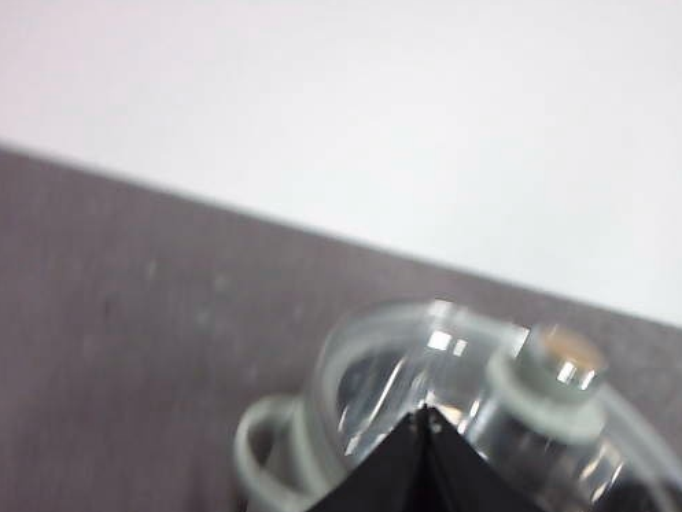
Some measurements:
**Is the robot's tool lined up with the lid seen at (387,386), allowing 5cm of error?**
no

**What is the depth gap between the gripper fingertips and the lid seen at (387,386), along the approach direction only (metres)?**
0.244

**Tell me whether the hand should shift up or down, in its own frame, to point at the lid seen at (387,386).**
down

